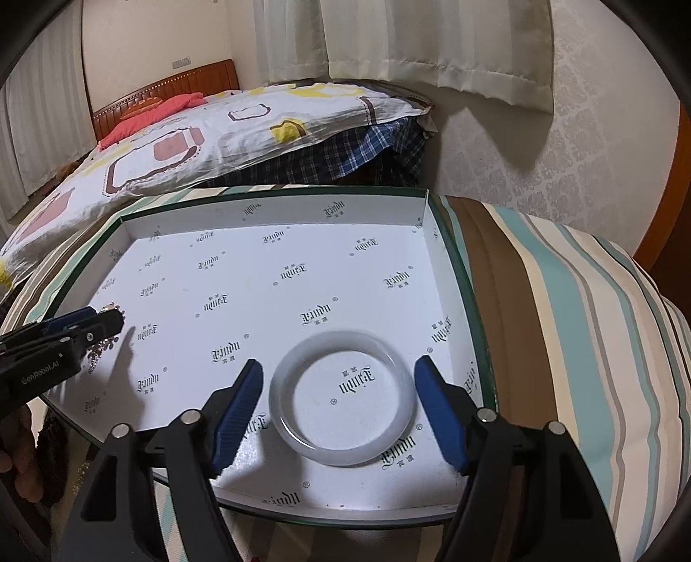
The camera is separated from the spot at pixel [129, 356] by fourteen centimetres.
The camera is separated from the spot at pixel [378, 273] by eighteen centimetres.
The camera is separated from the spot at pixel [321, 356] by fourteen centimetres.
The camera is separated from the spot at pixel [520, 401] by eleven centimetres.
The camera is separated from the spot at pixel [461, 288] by thirteen centimetres.
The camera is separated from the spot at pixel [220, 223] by twenty-two centimetres.
